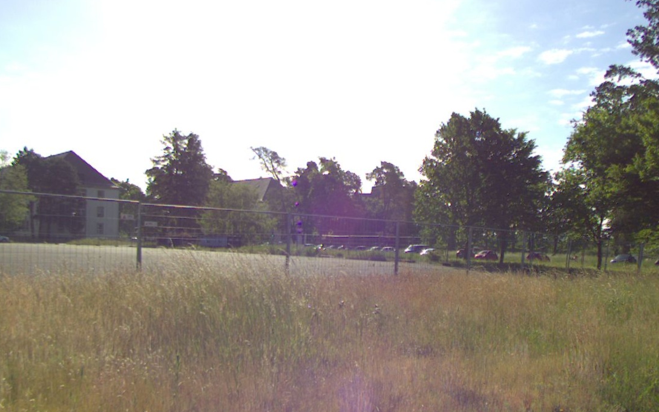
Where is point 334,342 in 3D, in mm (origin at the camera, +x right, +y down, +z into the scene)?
(51, 1439, 6469)

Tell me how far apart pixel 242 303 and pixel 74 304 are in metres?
1.84

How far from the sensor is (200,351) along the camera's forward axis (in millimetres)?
5683

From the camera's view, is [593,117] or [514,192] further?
[514,192]

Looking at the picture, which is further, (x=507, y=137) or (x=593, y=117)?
(x=507, y=137)

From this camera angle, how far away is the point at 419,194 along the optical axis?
47.3 metres

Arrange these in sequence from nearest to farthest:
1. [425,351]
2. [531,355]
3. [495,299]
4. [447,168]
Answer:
[531,355]
[425,351]
[495,299]
[447,168]

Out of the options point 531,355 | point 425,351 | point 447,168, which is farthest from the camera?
point 447,168

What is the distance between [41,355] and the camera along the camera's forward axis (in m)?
4.75

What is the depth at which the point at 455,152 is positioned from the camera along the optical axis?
1789 inches

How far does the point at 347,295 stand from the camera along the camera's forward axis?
26.5 ft

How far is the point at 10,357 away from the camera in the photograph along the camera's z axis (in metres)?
4.21

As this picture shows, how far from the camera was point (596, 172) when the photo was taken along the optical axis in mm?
38310

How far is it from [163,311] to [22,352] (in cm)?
168

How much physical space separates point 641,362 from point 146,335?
5.08 metres

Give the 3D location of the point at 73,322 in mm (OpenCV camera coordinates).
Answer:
(-2110, 923, 4794)

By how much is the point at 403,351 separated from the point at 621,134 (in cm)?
3657

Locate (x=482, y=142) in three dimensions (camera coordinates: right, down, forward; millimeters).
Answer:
(11327, -4467, 45829)

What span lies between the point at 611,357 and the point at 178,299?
474cm

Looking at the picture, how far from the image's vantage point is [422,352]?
656 centimetres

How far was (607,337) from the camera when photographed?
689cm

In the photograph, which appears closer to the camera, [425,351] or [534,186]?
[425,351]

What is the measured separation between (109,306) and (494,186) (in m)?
40.3
